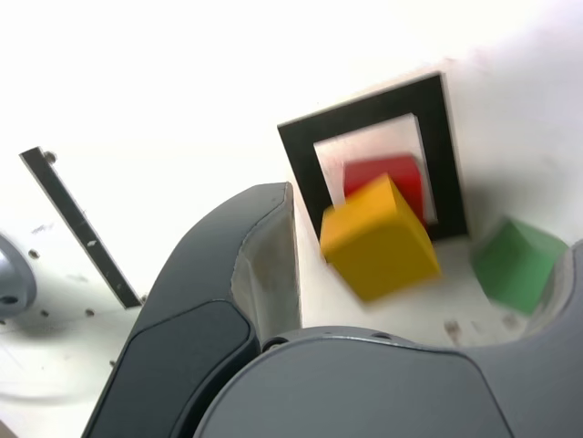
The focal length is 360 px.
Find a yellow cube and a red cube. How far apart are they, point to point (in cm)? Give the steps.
Yellow cube: at (375, 241), depth ≈ 15.2 cm
Red cube: at (402, 168), depth ≈ 19.2 cm
Gap across the image ≈ 4.4 cm
Depth gap = 19.2 - 15.2 = 4.0 cm
Straight-line distance = √(gap across the image² + depth gap²) = √(4.4² + 4.0²) = 5.9 cm
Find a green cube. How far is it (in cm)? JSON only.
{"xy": [513, 264], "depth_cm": 20.1}
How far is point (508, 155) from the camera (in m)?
0.204
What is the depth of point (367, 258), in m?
0.156
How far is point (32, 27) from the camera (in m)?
0.215
